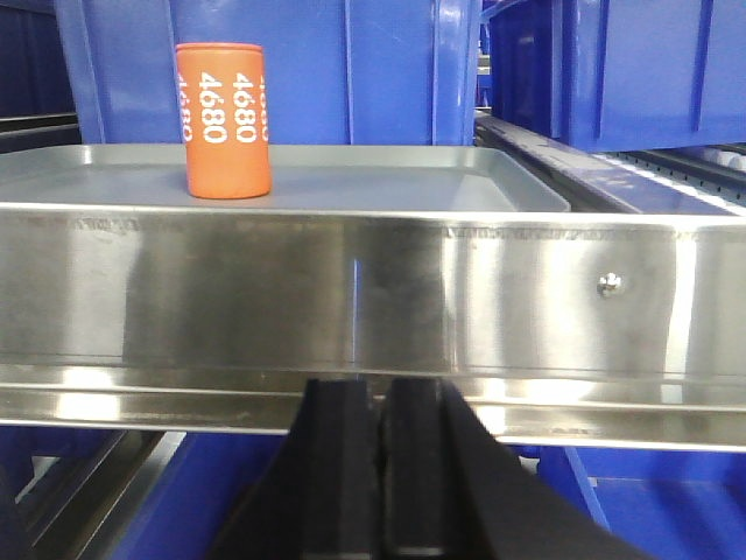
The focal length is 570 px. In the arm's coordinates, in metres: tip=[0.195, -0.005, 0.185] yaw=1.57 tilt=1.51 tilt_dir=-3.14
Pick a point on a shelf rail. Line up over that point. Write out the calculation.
Shelf rail: at (373, 287)
Where the gripper would land: (374, 403)
Offset right in the picture: about -0.001 m
Offset up in the picture: about 0.087 m
Picture right, in the arm's axes = (cos(yaw), sin(yaw)) = (cos(1.57), sin(1.57)) = (0.001, 1.000)
Picture up, in the arm's axes = (-sin(yaw), cos(yaw)) = (-1.000, 0.001)
Move = offset right * picture right + offset up * picture up = -0.001 * (0.001, 1.000) + 0.087 * (-1.000, 0.001) = (-0.087, -0.001) m
New position = tip + move = (0.195, -0.005) + (-0.087, -0.001) = (0.108, -0.006) m
Distance to move = sqrt((-0.087)^2 + (-0.001)^2) = 0.087 m
Lined up already (within 0.02 m)? 0.087 >= 0.02, so no
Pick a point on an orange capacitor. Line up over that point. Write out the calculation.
Orange capacitor: at (223, 120)
Where the gripper would land: (374, 403)
Offset right in the picture: about -0.078 m
Offset up in the picture: about 0.212 m
Picture right, in the arm's axes = (cos(yaw), sin(yaw)) = (cos(1.57), sin(1.57)) = (0.001, 1.000)
Picture up, in the arm's axes = (-sin(yaw), cos(yaw)) = (-1.000, 0.001)
Move = offset right * picture right + offset up * picture up = -0.078 * (0.001, 1.000) + 0.212 * (-1.000, 0.001) = (-0.212, -0.078) m
New position = tip + move = (0.195, -0.005) + (-0.212, -0.078) = (-0.017, -0.083) m
Distance to move = sqrt((-0.212)^2 + (-0.078)^2) = 0.226 m
Lined up already (within 0.02 m)? 0.226 >= 0.02, so no
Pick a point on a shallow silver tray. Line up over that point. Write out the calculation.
Shallow silver tray: at (385, 174)
Where the gripper would land: (374, 403)
Offset right in the picture: about 0.009 m
Offset up in the picture: about 0.307 m
Picture right, in the arm's axes = (cos(yaw), sin(yaw)) = (cos(1.57), sin(1.57)) = (0.001, 1.000)
Picture up, in the arm's axes = (-sin(yaw), cos(yaw)) = (-1.000, 0.001)
Move = offset right * picture right + offset up * picture up = 0.009 * (0.001, 1.000) + 0.307 * (-1.000, 0.001) = (-0.307, 0.009) m
New position = tip + move = (0.195, -0.005) + (-0.307, 0.009) = (-0.112, 0.004) m
Distance to move = sqrt((-0.307)^2 + 0.009^2) = 0.307 m
Lined up already (within 0.02 m)? 0.307 >= 0.02, so no
